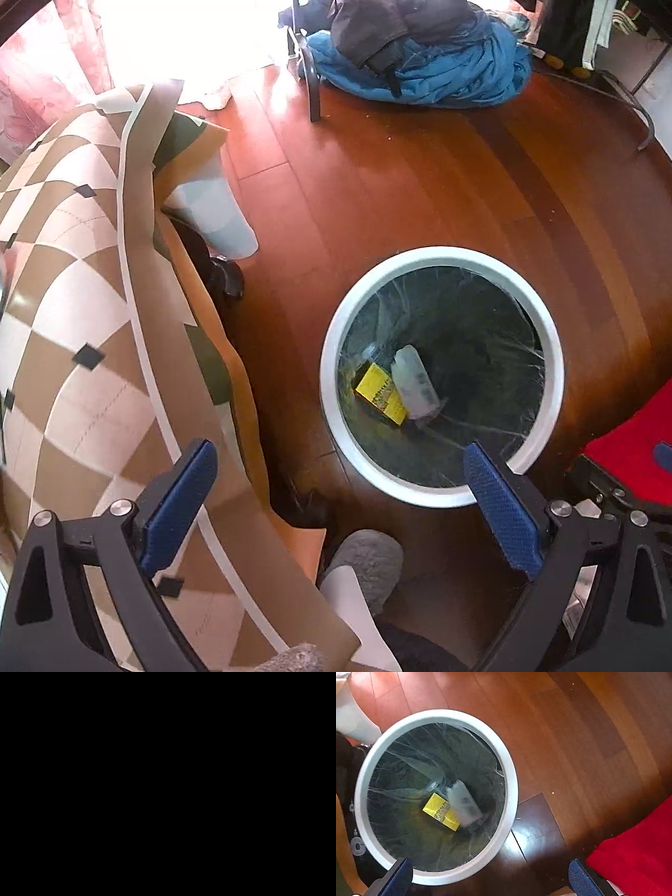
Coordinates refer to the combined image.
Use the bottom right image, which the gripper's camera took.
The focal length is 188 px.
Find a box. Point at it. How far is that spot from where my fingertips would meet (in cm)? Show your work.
Where the fingertips would meet: at (492, 857), depth ≈ 12.9 cm
Box: at (441, 812), depth ≈ 45.3 cm
Forward = object depth - fingertip depth = 45.3 - 12.9 = 32.4 cm
Right of the fingertips ≈ -12.3 cm
Down from the fingertips ≈ -2.0 cm
Total distance = sqrt(forward^2 + right^2 + down^2) = sqrt(32.4^2 + (-12.3)^2 + (-2.0)^2) = 34.7 cm
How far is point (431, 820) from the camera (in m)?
0.437
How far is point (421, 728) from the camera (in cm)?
25.8
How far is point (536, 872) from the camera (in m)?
0.481
